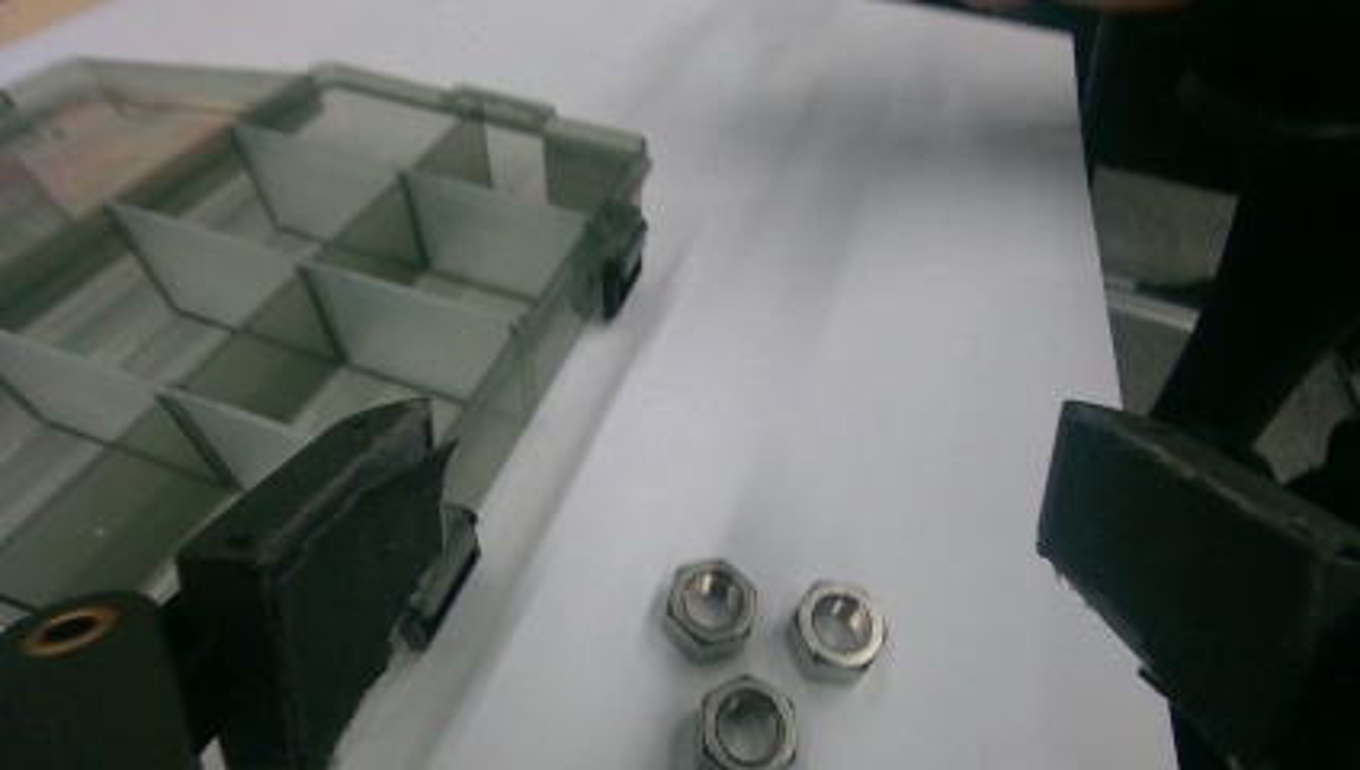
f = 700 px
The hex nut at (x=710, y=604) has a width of 2.1 cm.
